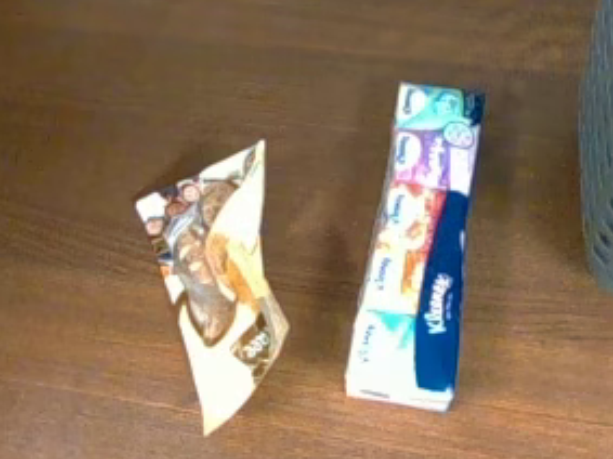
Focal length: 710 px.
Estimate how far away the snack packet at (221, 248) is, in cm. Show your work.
Real size ≈ 17.2 cm
Edges: (199, 173), (261, 379)
Size in the image = √((261 - 199)² + (379 - 173)²) = 215 px
Depth = focal length × real size / size in the image = 710 × 17.2 / 215 = 56.8 cm
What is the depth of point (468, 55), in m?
0.696
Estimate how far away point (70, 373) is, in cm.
54.4
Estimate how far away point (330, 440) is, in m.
0.507
